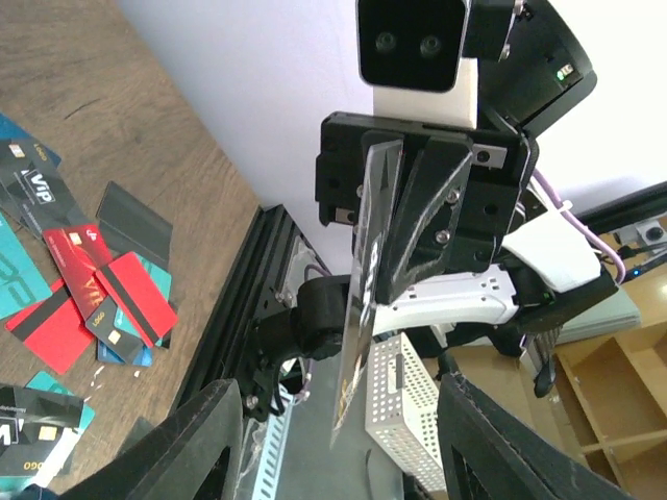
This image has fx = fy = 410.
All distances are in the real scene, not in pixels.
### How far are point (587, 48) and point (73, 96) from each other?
Approx. 26.9 in

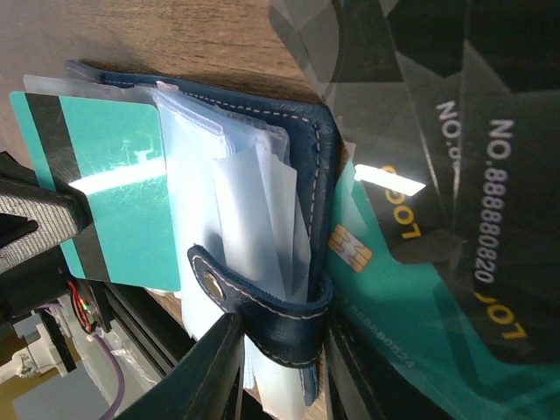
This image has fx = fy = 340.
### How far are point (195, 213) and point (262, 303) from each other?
Approx. 1.5 in

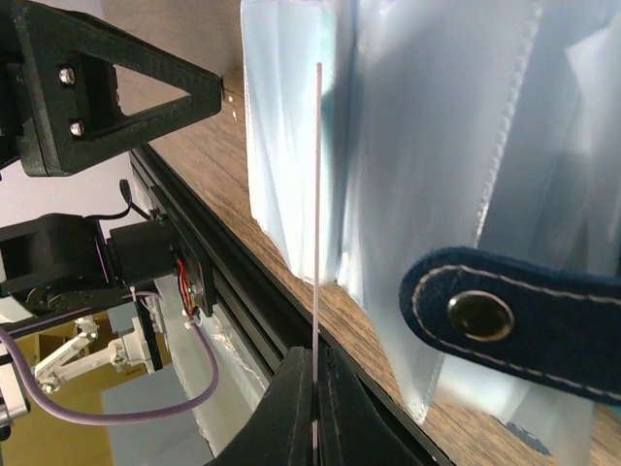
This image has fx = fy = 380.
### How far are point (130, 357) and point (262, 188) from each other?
Approx. 53.1 in

